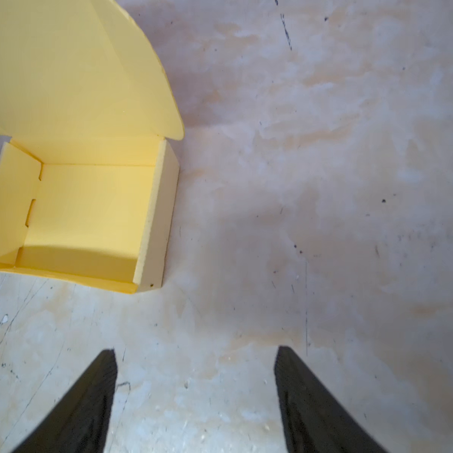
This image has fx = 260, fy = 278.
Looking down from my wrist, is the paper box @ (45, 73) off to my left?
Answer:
yes
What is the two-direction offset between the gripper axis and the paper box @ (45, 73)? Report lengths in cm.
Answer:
left by 8.2 centimetres, then up by 9.3 centimetres
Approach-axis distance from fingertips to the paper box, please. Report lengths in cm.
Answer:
approx. 10.4 centimetres
